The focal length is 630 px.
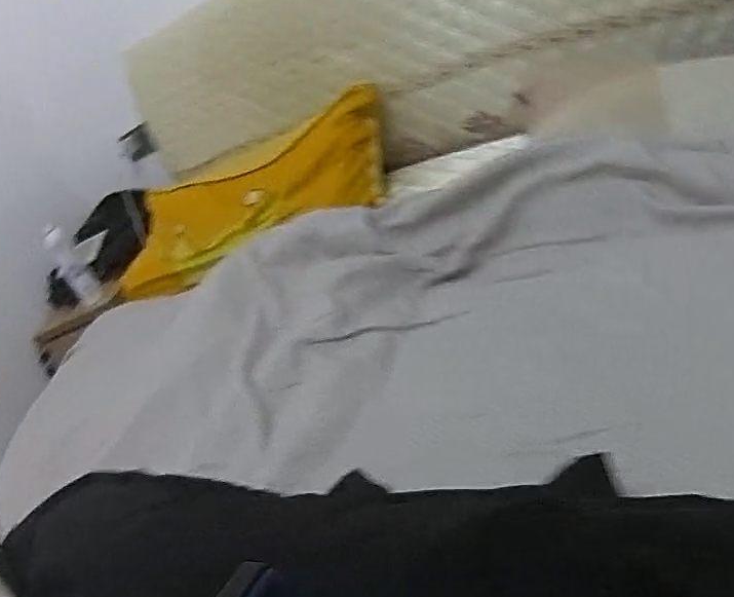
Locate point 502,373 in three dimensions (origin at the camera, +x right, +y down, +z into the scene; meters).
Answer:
(0.123, 0.068, 0.563)

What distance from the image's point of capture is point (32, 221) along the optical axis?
5.389 feet

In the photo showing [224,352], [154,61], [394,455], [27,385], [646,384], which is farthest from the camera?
[27,385]

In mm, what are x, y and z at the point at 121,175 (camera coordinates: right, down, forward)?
(-719, -366, 1708)

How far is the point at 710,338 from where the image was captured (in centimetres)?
46.9

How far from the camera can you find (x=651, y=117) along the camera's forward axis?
0.769 m

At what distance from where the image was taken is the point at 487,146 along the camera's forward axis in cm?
116.7

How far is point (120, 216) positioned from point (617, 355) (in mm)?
1487

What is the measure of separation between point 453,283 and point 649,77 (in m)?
0.442

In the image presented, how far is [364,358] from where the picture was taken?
672 millimetres

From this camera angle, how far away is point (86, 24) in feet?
4.776

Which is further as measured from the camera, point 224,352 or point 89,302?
point 89,302

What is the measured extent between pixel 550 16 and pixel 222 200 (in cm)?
72.8

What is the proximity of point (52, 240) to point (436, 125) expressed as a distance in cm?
91.0

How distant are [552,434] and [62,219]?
1.699 meters

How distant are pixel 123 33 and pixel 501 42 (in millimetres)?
965

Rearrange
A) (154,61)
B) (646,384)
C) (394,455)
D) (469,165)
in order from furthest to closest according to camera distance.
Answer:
(154,61), (469,165), (394,455), (646,384)

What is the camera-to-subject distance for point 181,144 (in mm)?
1455

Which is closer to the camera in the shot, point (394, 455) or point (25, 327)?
point (394, 455)

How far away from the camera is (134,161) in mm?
1667

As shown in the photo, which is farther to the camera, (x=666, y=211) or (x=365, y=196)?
(x=365, y=196)

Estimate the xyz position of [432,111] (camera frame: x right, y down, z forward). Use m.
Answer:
(0.116, -0.370, 1.209)

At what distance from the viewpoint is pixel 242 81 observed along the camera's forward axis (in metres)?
1.318
